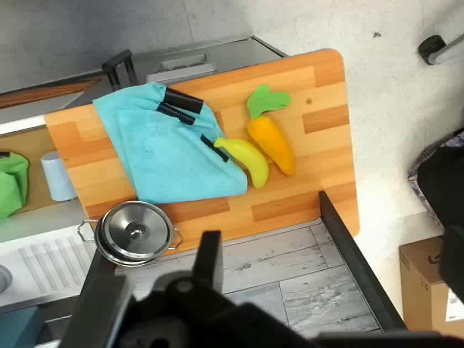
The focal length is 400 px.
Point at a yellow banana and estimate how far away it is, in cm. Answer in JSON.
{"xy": [246, 160], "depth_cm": 52.8}
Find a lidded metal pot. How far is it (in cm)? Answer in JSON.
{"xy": [135, 231], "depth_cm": 56.5}
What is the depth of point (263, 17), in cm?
99.0
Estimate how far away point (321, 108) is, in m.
0.541
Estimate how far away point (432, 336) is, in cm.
9.7
